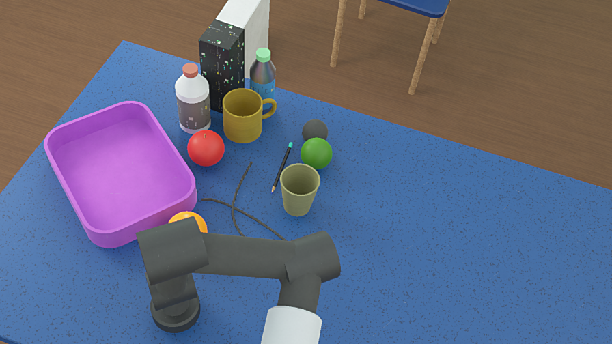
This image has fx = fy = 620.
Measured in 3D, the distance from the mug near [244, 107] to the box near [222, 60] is 0.14 m.
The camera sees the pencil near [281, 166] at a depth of 1.31 m.
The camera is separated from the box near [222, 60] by 1.26 m.
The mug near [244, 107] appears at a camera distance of 1.37 m.
